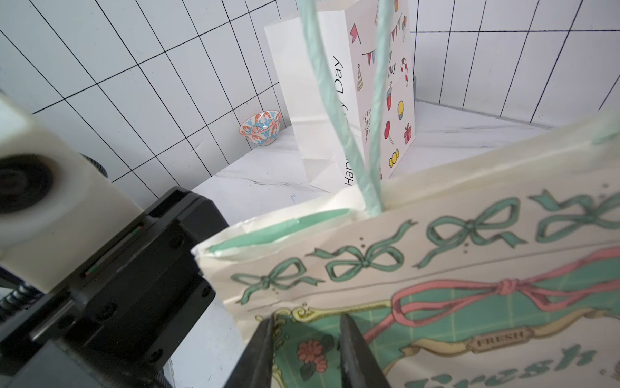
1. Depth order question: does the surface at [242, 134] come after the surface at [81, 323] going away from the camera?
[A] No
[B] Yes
B
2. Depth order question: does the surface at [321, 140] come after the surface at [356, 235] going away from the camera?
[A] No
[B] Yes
B
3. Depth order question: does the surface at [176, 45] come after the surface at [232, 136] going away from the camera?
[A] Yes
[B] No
B
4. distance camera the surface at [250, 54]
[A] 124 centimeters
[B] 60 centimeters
B
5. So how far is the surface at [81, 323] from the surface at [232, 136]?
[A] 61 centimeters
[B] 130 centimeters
A
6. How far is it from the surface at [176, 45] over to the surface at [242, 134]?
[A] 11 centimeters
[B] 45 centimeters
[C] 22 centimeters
C
